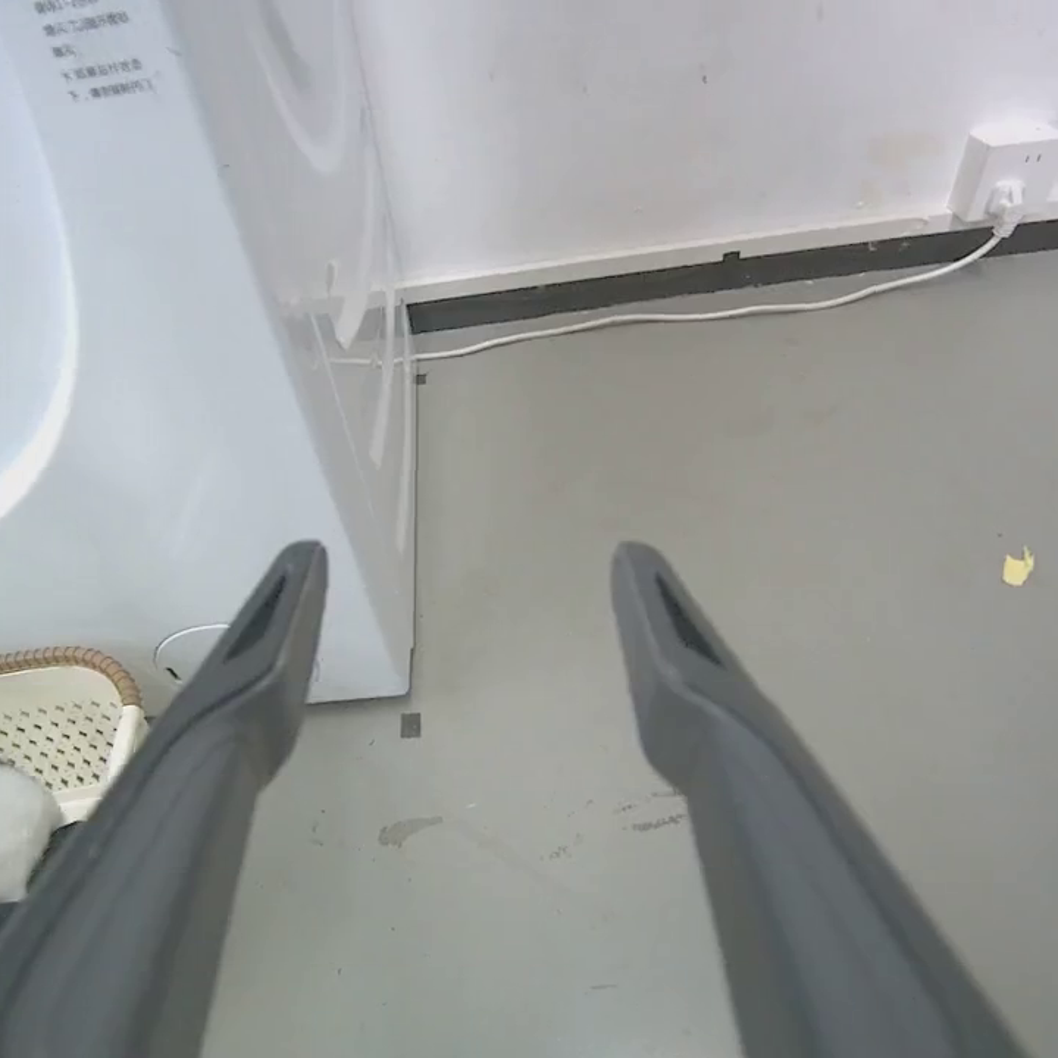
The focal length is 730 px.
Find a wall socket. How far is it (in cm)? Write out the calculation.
Pixel: (1017, 149)
Edges: (962, 159), (1052, 188)
Size in the image = sqrt((1052 - 962)**2 + (188 - 159)**2) = 95 px
Physical size ~ 11.4 cm
Distance from the camera = focal length * physical size / size in the image = 730 * 11.4 / 95 = 87.6 cm
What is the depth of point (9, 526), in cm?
41.5
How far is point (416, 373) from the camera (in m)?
0.899
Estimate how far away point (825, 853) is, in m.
0.071
